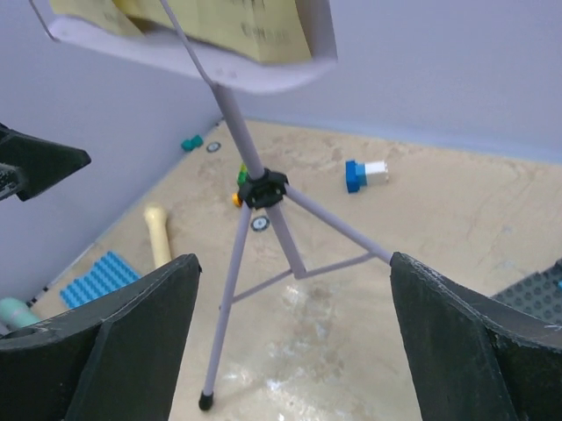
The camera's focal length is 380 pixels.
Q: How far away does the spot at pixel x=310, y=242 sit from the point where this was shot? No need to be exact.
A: approx. 70cm
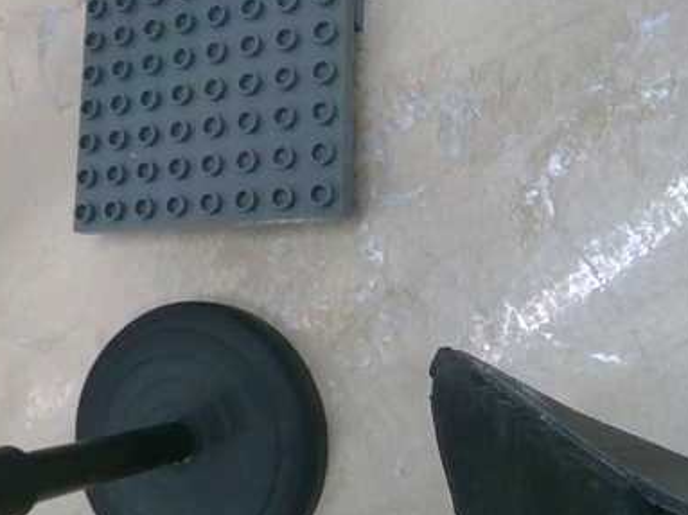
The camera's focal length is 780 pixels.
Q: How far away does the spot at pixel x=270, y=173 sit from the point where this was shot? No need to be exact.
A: approx. 31cm
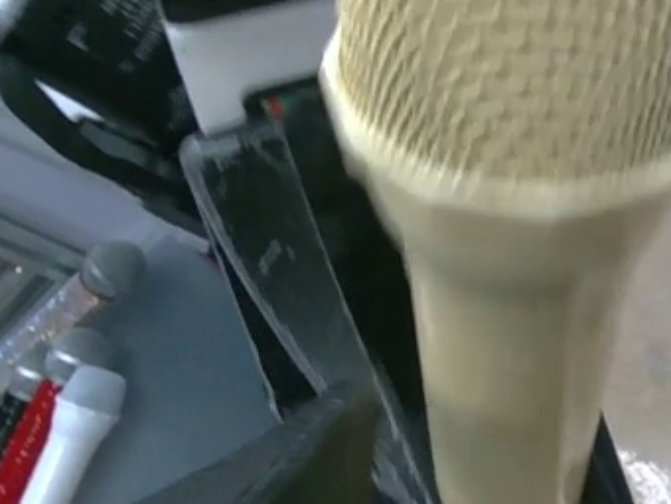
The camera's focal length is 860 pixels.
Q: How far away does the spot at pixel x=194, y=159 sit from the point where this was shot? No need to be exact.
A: approx. 19cm
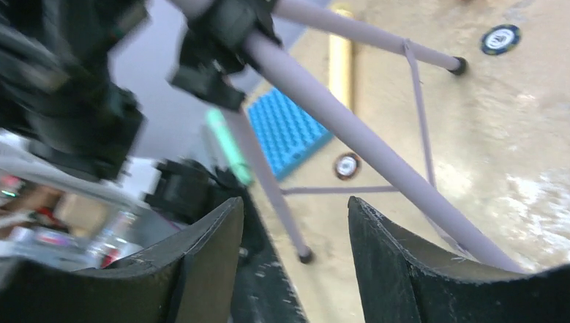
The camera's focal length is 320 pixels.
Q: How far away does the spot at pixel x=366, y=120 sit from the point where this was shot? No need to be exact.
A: approx. 44cm
